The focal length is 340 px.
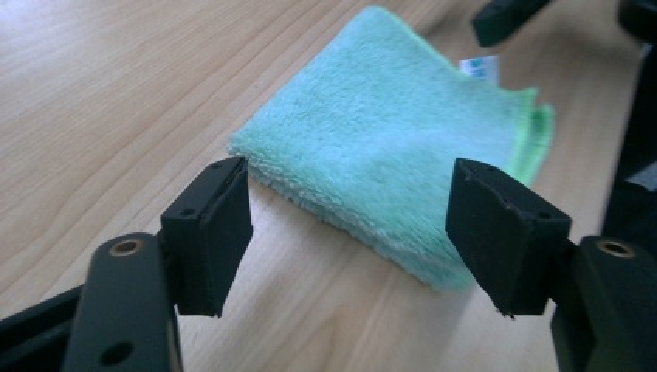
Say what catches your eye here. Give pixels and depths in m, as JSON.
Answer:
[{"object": "folded green microfibre cloth", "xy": [388, 146], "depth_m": 0.166}]

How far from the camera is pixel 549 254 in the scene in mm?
75

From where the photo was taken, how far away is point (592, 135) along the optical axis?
21.2cm

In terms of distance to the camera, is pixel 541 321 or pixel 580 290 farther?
pixel 541 321

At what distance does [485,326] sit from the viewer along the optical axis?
154mm

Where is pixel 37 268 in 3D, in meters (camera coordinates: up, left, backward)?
(-0.034, 0.119, -0.136)

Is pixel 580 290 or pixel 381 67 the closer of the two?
pixel 580 290

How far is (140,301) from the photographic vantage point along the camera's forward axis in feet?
0.192

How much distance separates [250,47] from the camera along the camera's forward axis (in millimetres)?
204

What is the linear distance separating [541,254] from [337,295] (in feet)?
0.303

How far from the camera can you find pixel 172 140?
0.170m

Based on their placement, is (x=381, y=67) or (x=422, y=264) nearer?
(x=422, y=264)

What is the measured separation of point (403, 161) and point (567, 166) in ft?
0.372

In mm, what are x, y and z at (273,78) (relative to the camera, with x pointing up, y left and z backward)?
(63, 32, -196)

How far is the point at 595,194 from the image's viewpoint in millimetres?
193

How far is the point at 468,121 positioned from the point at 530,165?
0.133ft

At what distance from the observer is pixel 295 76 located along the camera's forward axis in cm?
18.2

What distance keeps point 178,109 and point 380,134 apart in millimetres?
107
